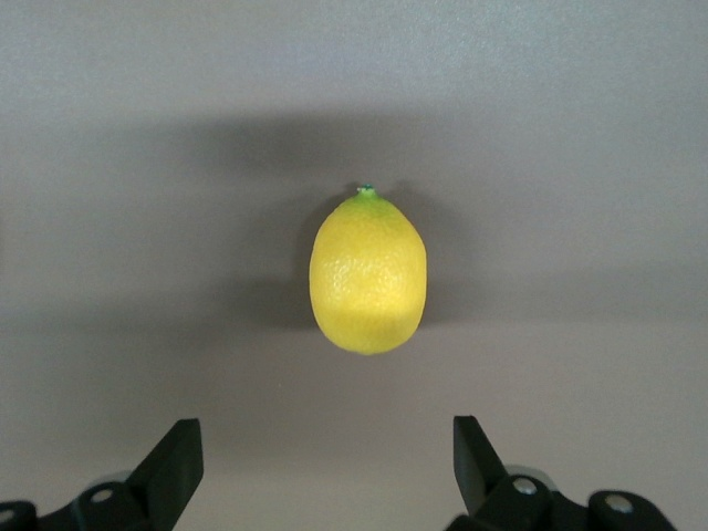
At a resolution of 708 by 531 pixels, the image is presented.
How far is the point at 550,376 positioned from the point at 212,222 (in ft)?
0.800

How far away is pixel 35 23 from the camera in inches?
8.89

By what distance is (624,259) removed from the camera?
25.4cm

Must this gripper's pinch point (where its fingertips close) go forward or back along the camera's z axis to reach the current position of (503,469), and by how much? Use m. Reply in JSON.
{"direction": "back", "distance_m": 0.047}

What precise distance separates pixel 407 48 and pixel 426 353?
7.31 inches

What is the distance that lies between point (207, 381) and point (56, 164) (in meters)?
0.171

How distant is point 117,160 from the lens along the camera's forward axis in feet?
0.826

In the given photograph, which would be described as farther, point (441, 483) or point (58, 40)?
point (441, 483)

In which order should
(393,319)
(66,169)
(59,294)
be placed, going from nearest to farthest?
(393,319) < (66,169) < (59,294)

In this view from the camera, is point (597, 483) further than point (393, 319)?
Yes

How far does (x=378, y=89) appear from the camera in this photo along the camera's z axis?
0.744 feet

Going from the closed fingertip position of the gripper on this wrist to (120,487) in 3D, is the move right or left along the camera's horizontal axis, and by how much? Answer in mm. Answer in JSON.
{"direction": "left", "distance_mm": 49}

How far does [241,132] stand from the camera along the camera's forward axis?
0.241m

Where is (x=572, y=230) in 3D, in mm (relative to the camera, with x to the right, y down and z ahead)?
(126, -22, 249)

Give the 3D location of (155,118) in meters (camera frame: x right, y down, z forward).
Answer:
(-0.114, -0.084, 0.241)

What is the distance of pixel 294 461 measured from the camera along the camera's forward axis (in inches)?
13.25

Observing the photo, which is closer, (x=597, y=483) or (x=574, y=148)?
(x=574, y=148)

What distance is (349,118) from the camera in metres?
0.234

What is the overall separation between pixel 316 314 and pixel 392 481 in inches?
7.34

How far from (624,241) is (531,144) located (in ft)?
0.272

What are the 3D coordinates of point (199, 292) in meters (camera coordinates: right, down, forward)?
(-0.104, 0.017, 0.283)

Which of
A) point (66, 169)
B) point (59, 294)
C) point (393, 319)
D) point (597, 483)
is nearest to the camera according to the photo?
point (393, 319)

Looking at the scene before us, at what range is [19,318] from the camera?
0.301m

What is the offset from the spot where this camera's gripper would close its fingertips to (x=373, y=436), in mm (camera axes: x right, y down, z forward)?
(23, 67, 157)

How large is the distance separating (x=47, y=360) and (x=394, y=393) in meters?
0.257

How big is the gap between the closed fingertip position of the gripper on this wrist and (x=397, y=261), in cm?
8.2

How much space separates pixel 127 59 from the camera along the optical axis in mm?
229
